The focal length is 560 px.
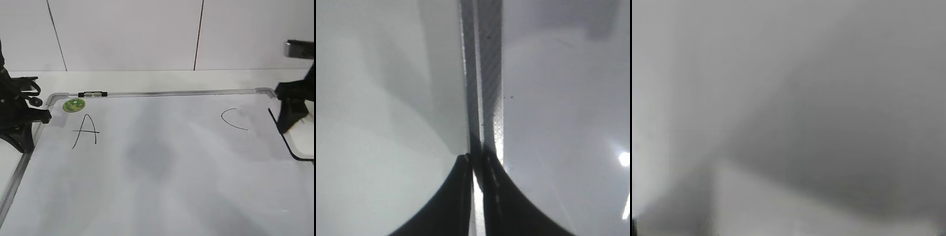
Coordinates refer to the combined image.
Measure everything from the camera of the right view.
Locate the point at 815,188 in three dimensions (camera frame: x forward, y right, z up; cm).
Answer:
(9.8, 0.5, -1.2)

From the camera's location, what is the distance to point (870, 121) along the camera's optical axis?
96mm

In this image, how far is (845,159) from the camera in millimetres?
97

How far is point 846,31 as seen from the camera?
0.092 metres

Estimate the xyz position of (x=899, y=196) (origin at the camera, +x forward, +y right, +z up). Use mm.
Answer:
(100, 20, -14)

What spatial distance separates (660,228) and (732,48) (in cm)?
3.6

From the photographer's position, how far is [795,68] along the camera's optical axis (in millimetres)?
94

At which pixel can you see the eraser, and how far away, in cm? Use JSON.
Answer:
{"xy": [806, 111], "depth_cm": 9.5}

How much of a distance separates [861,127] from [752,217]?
25 mm

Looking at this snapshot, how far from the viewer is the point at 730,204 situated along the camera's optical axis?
0.100m

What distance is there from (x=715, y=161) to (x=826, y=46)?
0.028 metres

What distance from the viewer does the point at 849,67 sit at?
94 mm

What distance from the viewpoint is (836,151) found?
0.318ft

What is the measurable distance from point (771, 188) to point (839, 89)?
0.83 inches

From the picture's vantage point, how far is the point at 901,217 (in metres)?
0.101
